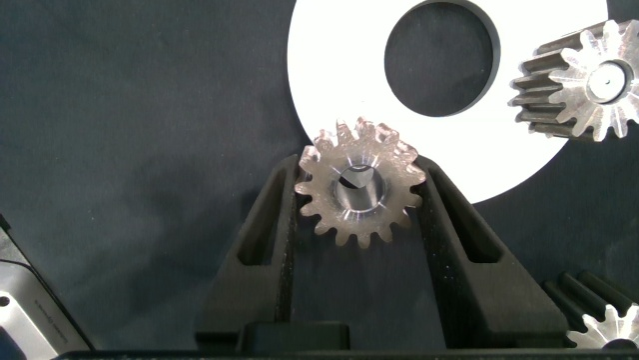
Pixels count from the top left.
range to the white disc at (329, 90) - 15 cm
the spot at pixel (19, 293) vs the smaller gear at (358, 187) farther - the spot at pixel (19, 293)
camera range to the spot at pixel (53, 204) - 18 cm
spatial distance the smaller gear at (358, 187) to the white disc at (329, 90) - 6 cm
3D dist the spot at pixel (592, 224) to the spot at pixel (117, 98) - 24 cm
